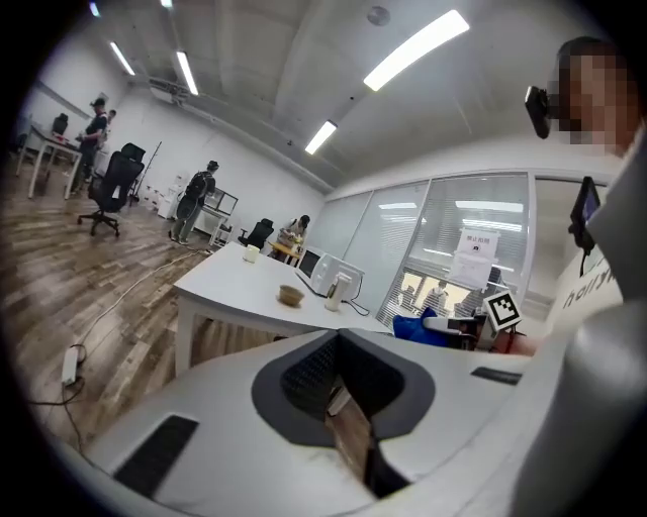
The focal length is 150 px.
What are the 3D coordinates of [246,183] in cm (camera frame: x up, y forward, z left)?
(175.1, 325.7, 209.3)

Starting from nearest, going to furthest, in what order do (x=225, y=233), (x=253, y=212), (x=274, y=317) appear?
(x=274, y=317), (x=225, y=233), (x=253, y=212)

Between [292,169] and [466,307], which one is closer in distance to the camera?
[466,307]

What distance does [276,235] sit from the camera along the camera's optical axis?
3825 mm

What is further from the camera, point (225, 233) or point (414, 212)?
point (225, 233)

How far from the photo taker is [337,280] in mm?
748

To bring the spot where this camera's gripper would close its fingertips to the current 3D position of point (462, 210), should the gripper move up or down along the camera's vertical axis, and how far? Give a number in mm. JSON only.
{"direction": "up", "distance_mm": 479}

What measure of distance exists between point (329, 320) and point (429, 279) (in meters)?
1.109

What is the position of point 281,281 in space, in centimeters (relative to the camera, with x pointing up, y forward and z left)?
(-15.2, 83.7, 28.5)

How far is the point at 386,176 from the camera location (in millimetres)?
2439

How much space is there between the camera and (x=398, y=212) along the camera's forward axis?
1898 mm

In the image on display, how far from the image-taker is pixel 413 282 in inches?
54.32

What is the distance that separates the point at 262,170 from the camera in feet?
11.092

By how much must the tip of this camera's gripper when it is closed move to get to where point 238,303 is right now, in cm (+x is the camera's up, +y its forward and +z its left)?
(-9.6, 30.2, 29.3)

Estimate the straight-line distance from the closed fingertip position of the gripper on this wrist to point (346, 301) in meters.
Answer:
0.959

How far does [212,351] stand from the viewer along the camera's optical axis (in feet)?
2.799

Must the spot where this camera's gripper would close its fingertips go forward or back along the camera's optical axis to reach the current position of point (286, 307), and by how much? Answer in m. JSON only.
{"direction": "forward", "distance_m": 0.445}

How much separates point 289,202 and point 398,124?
3.083m

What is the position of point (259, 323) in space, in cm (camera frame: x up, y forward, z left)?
(-21.6, 42.7, 22.6)

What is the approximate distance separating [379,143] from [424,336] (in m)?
3.760

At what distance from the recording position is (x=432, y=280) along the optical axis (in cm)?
123.1

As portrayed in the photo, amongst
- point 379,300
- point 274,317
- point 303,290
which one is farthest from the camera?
point 379,300

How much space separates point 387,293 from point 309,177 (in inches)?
141.62

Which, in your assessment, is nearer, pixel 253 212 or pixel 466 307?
pixel 466 307

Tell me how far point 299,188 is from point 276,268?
350.3cm

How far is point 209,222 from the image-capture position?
2923mm

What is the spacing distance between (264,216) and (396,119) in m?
3.563
